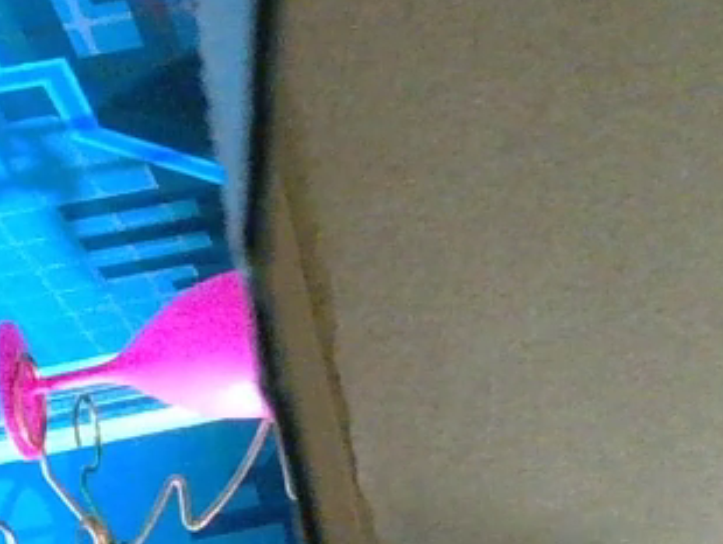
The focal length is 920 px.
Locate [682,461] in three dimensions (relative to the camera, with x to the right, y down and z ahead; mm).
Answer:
(44, 26, 123)

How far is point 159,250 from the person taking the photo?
0.66m

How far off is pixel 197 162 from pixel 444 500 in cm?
47.6

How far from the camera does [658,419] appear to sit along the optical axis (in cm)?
11.8

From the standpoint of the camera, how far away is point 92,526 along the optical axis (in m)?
0.49

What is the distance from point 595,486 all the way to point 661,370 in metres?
0.02

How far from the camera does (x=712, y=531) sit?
0.13 metres

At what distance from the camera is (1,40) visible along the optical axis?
45.1 cm

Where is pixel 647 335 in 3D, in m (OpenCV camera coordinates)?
(0.035, 0.008, 0.111)

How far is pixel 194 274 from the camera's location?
698mm

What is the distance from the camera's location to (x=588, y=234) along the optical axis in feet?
0.34

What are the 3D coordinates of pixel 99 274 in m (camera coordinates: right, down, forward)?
(-0.191, 0.002, 0.667)

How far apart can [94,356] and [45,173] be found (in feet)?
0.92

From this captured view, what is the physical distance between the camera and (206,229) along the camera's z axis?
642 mm

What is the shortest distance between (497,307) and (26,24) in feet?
1.32

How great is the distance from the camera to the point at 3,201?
0.57 meters

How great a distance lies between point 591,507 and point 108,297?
2.044ft
